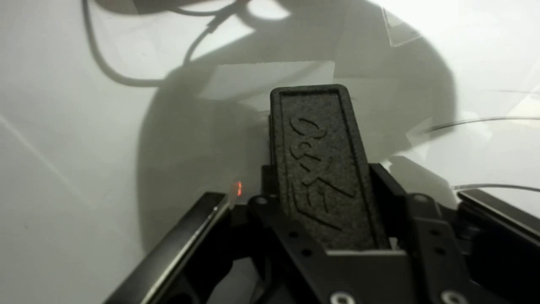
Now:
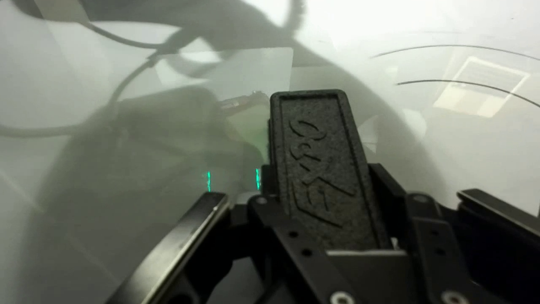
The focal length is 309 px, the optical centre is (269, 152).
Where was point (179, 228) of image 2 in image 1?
on the gripper
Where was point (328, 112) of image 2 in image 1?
moved
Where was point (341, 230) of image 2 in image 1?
moved
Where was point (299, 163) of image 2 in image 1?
moved
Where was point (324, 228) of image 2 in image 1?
moved
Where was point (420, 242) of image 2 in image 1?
on the gripper
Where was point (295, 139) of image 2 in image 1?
moved
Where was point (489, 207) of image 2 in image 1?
on the gripper
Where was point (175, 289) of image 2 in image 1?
on the gripper
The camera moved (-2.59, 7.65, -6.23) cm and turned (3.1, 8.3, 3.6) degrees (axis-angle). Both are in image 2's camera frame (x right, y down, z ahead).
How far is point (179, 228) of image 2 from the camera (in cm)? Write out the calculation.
Match in image 1: it moves with the camera, so can't triangulate
Depth by eye ≈ 10.4 cm
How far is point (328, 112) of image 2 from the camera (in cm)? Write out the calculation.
Match in image 1: it moved, so can't triangulate
Depth by eye ≈ 18.4 cm
